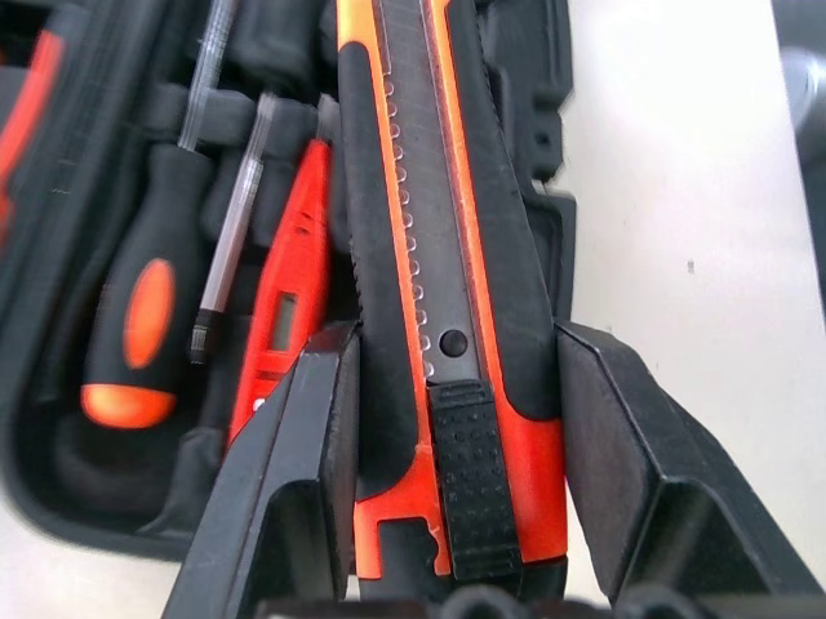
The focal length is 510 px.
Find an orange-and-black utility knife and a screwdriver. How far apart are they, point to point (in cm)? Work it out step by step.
Orange-and-black utility knife: pixel (460, 502), depth ~ 8.7 cm
Screwdriver: pixel (288, 315), depth ~ 14.3 cm
Gap across the image ~ 5.3 cm
Depth gap = 14.3 - 8.7 = 5.6 cm
Distance = sqrt(gap across the image**2 + depth gap**2) = sqrt(5.3**2 + 5.6**2) = 7.7 cm
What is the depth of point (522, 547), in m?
0.09
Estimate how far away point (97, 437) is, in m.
0.14
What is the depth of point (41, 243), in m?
0.14
